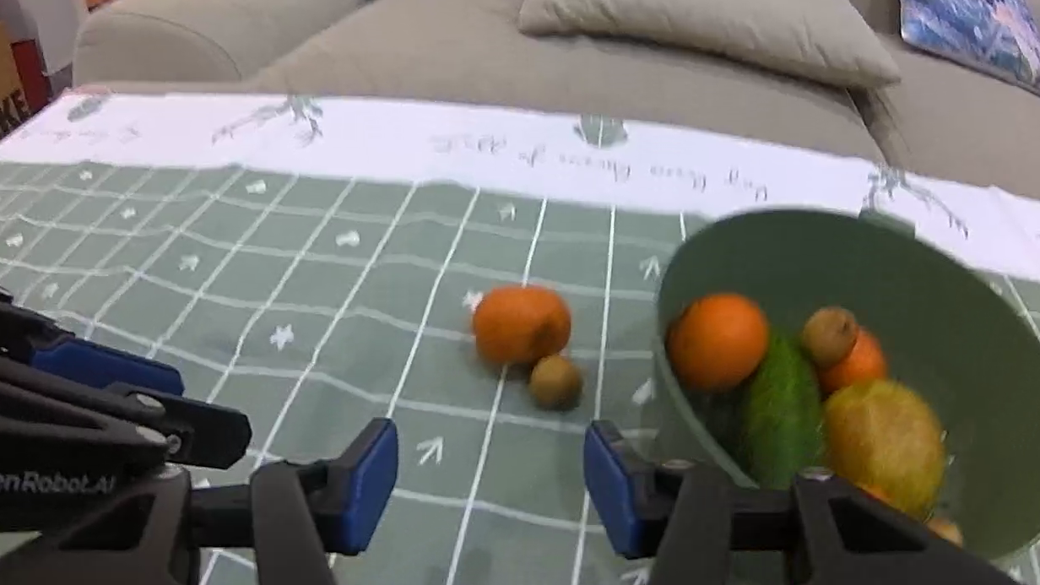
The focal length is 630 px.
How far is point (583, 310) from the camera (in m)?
0.341
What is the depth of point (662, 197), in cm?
44.1
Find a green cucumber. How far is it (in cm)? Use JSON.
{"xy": [781, 408], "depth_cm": 20.8}
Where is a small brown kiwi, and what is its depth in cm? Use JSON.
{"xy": [557, 380], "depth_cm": 27.8}
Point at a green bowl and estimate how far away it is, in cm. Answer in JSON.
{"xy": [1009, 323], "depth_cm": 22.3}
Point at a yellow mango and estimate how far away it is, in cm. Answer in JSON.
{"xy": [882, 441], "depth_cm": 19.9}
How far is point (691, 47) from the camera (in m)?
0.669
